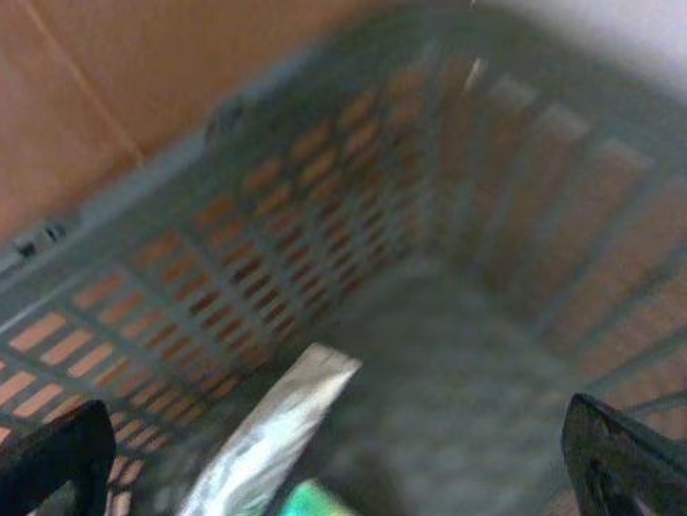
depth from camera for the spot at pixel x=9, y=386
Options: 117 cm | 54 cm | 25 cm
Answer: 25 cm
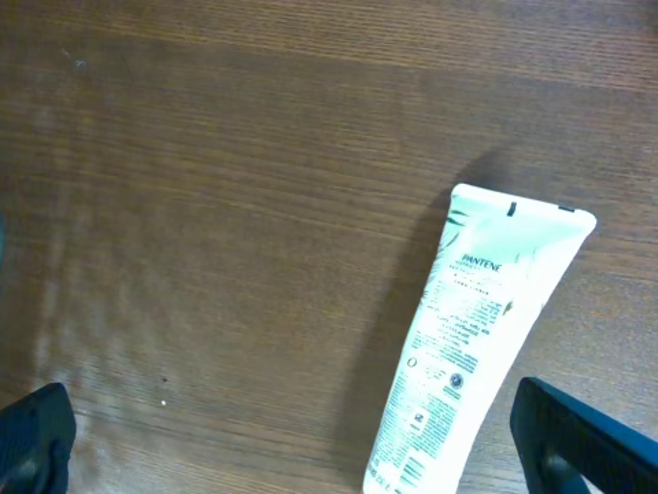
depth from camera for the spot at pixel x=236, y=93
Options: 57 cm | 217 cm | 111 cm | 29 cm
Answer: 29 cm
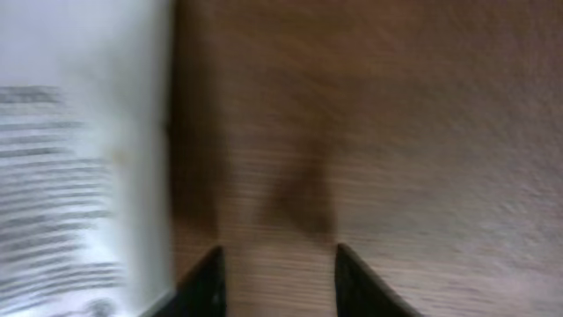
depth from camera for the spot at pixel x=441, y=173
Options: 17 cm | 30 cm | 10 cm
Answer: 10 cm
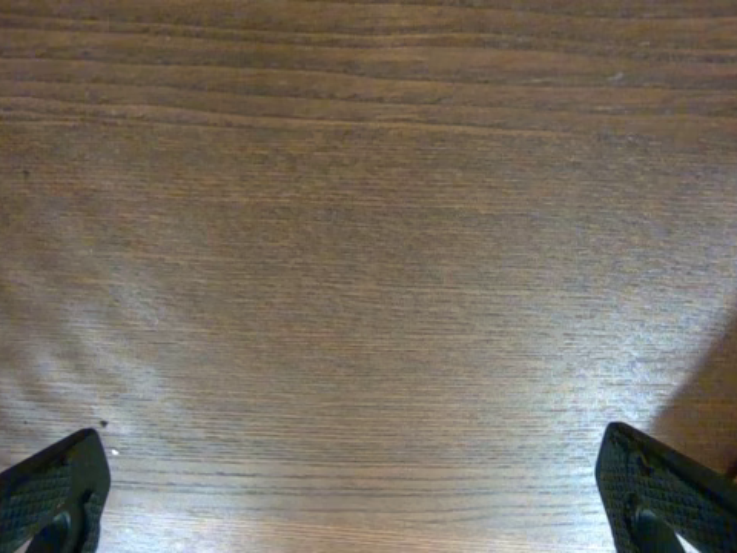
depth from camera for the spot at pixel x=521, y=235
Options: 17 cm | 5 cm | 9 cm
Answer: 17 cm
